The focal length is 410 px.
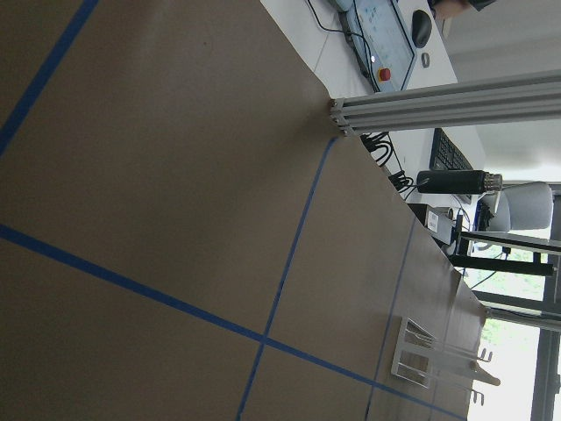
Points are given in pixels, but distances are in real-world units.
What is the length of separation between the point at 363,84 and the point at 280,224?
20.48 inches

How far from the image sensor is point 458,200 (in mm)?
1526

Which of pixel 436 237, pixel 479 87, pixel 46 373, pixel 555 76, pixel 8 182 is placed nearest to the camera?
pixel 8 182

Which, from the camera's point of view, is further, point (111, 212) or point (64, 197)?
point (111, 212)

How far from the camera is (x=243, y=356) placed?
56.2 cm

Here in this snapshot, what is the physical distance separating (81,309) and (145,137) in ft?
0.602

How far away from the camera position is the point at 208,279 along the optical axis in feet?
1.665

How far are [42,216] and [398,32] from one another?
97.2 cm

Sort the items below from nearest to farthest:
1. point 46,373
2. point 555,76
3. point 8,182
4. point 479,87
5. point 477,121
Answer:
point 8,182
point 46,373
point 555,76
point 479,87
point 477,121

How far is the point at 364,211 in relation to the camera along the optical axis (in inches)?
31.52

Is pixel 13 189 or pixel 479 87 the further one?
pixel 479 87

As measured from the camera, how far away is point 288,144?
61.3cm

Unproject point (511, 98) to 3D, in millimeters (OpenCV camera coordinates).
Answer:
(294, -146, 519)

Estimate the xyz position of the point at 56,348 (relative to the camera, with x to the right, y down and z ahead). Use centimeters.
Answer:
(-20.7, 12.5, 37.4)

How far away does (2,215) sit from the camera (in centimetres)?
33.6

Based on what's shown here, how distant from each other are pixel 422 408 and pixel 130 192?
102.6 cm

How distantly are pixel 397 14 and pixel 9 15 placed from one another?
0.936 metres

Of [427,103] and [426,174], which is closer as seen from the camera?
[427,103]

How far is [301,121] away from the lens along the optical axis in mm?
632

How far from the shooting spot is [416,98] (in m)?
0.587

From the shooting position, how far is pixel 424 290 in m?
1.066

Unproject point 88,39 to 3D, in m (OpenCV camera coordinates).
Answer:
(-0.180, -0.163, 0.382)

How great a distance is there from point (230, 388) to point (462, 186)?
0.918 meters
